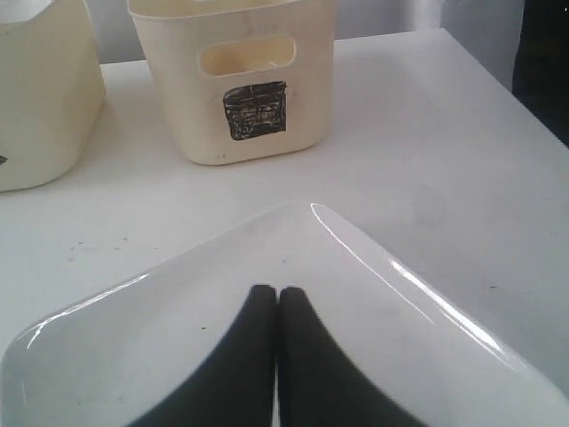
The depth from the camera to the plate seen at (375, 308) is 12.7 in.
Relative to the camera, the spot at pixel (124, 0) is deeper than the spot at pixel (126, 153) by 7.3 in.
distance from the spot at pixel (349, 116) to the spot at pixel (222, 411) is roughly 19.3 in
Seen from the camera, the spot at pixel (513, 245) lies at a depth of 14.0 in.
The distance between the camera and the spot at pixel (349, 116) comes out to 20.9 in.
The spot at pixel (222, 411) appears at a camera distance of 2.6 in.
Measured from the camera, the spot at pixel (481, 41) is 31.3 in away.
